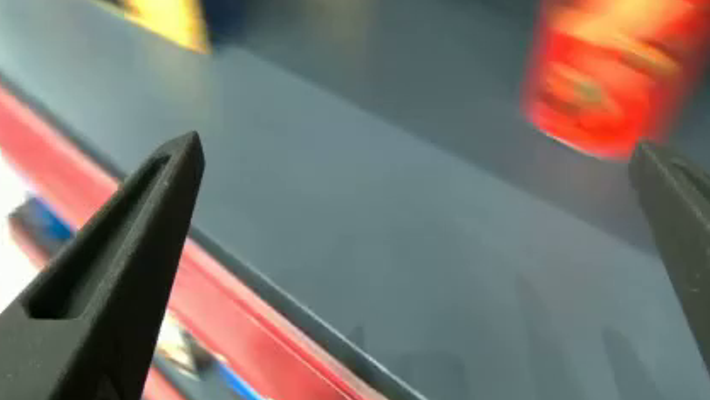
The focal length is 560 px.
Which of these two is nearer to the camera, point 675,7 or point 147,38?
point 675,7

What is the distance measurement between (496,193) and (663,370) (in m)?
0.113

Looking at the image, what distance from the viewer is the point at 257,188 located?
1.006ft

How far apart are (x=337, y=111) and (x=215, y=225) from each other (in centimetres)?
10.8

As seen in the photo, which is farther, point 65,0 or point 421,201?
point 65,0

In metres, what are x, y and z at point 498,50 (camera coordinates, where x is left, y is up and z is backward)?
(-0.102, 0.107, -0.388)

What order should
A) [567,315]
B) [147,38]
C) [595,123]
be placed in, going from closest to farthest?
[567,315]
[595,123]
[147,38]

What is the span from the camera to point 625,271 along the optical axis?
0.848 feet

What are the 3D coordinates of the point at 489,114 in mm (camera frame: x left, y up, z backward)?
(-83, 53, -340)

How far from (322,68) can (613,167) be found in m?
0.197

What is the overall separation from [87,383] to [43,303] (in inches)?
0.57

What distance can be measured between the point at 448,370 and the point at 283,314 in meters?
0.079

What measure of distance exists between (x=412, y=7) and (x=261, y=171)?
0.204 metres

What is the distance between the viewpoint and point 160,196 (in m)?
0.101

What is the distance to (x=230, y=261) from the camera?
28.0 centimetres

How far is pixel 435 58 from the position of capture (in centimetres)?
38.5

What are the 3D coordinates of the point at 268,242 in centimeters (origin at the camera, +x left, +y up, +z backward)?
(4.3, -2.1, -28.3)

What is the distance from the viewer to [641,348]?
0.763 ft

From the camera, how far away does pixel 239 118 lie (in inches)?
13.73

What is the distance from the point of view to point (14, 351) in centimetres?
7.4

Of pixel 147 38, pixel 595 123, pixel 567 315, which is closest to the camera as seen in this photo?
pixel 567 315

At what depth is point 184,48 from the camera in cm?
40.3

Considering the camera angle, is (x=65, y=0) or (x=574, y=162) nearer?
(x=574, y=162)
